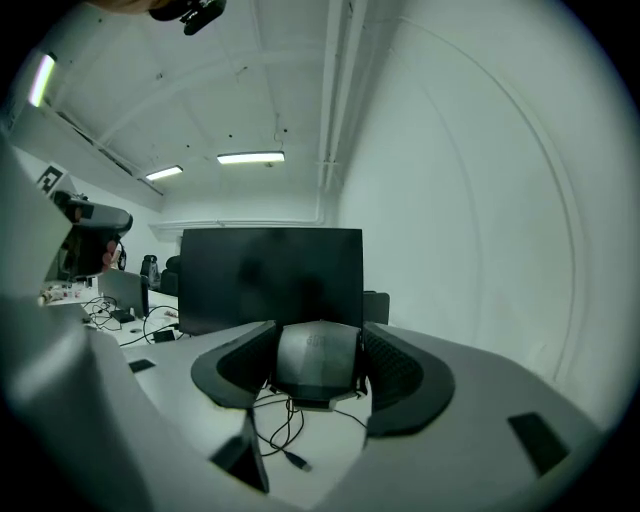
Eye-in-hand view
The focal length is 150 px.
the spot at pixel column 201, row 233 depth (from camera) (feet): 1.4
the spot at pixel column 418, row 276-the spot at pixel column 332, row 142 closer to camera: spot at pixel column 418, row 276
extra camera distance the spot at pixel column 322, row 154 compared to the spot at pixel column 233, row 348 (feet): 6.6
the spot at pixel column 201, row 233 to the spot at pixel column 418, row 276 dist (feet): 3.1
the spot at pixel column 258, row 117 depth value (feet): 6.0
